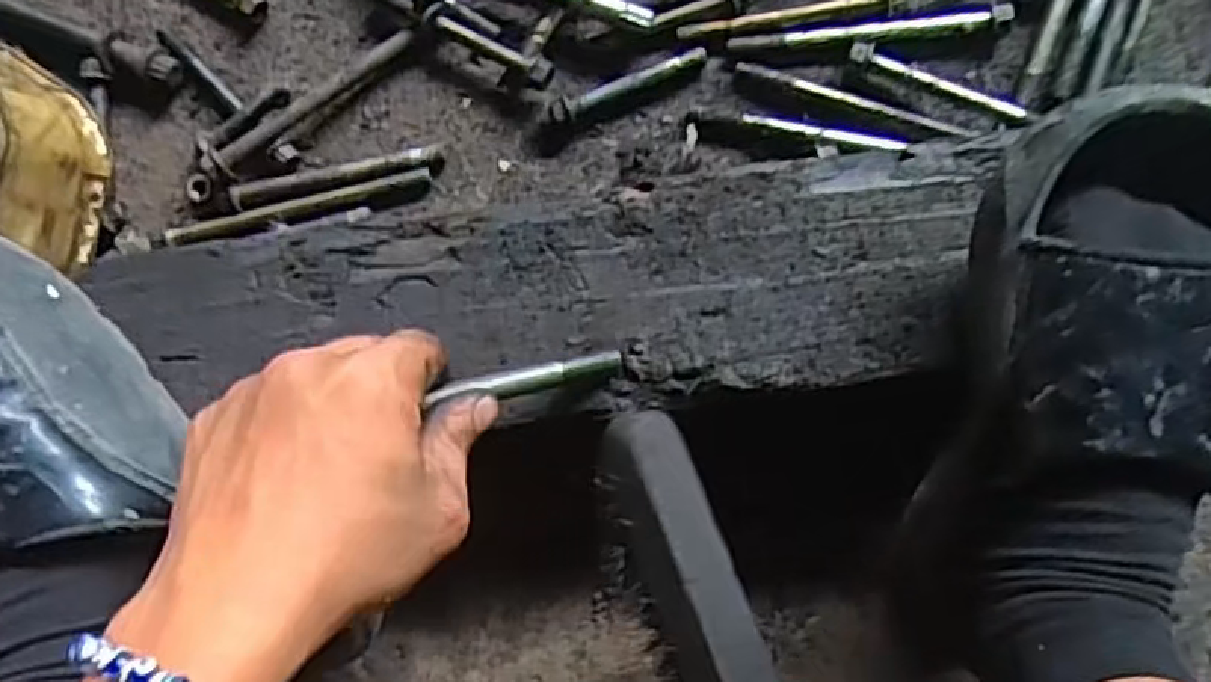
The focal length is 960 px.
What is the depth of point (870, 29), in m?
0.470
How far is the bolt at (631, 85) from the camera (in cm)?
48.4
